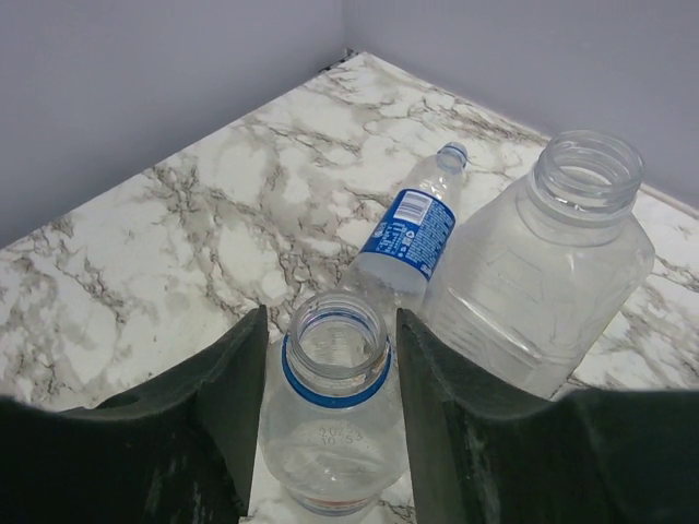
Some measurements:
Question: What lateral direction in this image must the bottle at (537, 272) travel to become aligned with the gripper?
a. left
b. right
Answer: a

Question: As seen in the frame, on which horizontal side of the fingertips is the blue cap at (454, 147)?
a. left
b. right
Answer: b

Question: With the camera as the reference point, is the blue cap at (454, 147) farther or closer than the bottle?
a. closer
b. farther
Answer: b

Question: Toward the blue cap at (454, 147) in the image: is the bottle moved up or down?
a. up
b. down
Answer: a

